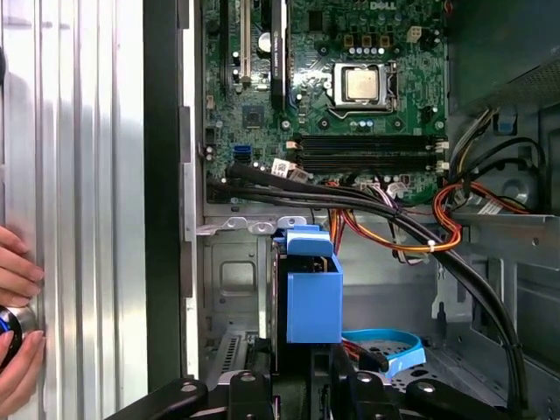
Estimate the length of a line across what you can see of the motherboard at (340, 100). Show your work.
Actual size ≈ 24.2 cm
Endpoints: (206, 99), (445, 101)
Size in pixels = √((445 − 206)² + (101 − 99)²) = 239 px
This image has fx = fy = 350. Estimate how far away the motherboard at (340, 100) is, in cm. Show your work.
Depth = focal length × actual size ÷ size in pixels = 350 × 24.2 ÷ 239 = 35.4 cm
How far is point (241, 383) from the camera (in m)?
0.102
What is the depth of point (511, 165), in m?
0.362
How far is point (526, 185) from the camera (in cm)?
36.0
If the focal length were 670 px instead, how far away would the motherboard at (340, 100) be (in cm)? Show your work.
Depth = focal length × actual size ÷ size in pixels = 670 × 24.2 ÷ 239 = 67.8 cm
